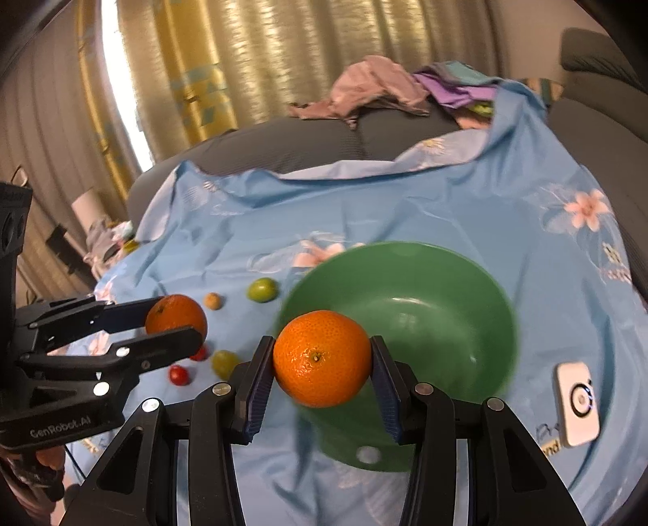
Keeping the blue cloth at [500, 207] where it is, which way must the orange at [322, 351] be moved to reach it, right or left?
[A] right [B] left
A
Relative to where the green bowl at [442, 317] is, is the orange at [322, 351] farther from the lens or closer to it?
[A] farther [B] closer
B
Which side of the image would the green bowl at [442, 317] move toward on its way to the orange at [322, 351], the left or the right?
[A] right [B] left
B
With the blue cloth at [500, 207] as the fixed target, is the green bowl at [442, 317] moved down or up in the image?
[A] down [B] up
B
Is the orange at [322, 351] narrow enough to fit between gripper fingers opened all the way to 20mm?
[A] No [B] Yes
A
